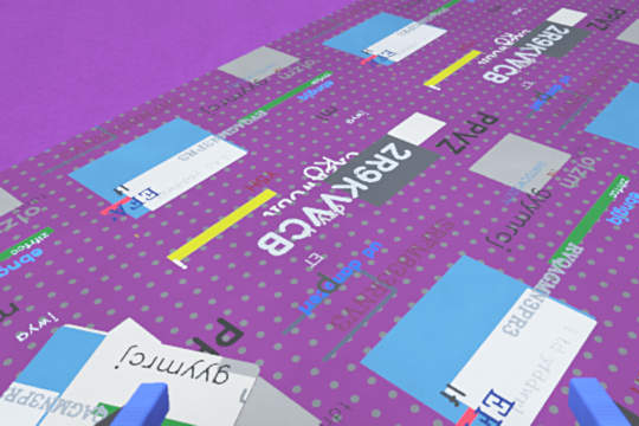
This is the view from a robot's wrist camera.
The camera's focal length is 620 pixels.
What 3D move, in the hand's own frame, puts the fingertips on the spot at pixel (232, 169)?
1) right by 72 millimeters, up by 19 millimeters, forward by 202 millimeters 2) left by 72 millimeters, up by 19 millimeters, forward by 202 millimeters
2
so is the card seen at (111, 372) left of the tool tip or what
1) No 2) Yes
2
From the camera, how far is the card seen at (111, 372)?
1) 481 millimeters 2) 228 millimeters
2
